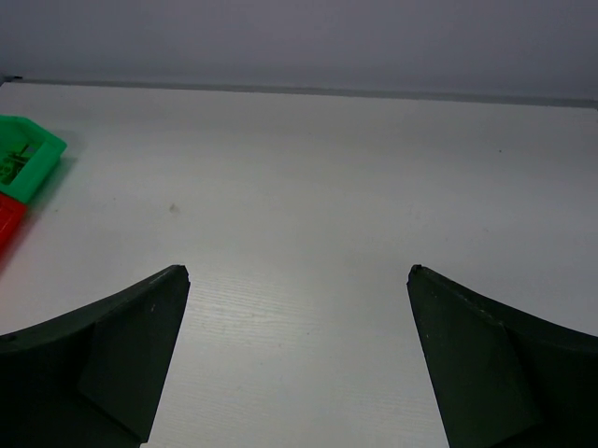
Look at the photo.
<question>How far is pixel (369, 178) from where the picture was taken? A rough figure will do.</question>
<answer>The range from the camera to pixel (369, 178) is 21 in.</answer>
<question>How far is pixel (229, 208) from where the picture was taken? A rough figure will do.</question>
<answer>The range from the camera to pixel (229, 208) is 21 in.</answer>
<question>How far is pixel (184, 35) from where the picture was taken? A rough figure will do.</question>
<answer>The range from the camera to pixel (184, 35) is 25 in.</answer>
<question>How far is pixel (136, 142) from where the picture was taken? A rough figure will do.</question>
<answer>The range from the camera to pixel (136, 142) is 24 in.</answer>
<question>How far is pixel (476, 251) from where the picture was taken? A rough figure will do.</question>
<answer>The range from the camera to pixel (476, 251) is 18 in.</answer>
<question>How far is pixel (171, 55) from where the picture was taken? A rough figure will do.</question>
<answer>The range from the camera to pixel (171, 55) is 26 in.</answer>
